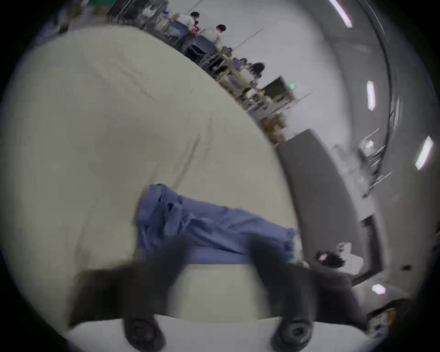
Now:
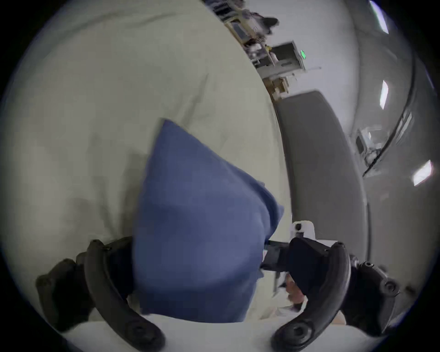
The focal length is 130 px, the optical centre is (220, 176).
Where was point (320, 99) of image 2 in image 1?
[312, 136]
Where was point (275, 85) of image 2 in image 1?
[274, 123]
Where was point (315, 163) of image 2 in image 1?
[313, 194]
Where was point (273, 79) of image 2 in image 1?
[270, 118]
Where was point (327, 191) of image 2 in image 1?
[325, 213]
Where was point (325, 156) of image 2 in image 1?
[320, 186]
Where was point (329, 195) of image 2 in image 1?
[327, 215]
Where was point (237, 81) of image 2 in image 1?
[251, 161]
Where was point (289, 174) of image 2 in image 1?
[294, 207]
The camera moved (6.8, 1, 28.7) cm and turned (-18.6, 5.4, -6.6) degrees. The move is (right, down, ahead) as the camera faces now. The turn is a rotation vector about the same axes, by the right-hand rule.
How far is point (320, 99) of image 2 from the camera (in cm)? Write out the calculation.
Match in image 1: (312, 136)
Lens distortion: too large to triangulate
Depth by eye ≈ 75.8 cm
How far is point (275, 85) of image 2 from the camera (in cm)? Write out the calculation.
Match in image 1: (274, 123)
Lens distortion: too large to triangulate
Depth by eye ≈ 428.3 cm
